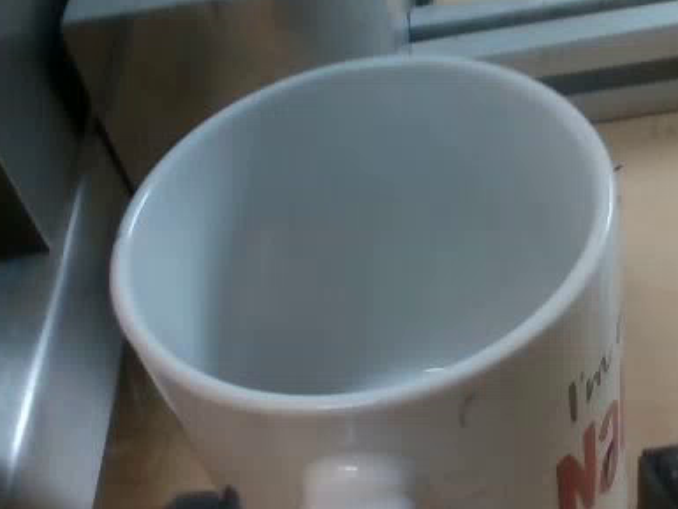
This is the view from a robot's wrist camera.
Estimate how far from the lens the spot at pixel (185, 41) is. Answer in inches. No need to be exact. Roughly 10 inches.
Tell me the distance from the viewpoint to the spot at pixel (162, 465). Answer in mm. Roughly 267 millimetres.
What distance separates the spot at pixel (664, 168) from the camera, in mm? Roughly 302 millimetres.
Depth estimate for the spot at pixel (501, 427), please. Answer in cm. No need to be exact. Roughly 16 centimetres.
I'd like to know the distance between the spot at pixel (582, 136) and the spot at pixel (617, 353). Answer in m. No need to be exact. Roughly 0.04 metres.
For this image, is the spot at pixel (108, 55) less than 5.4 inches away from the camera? No.
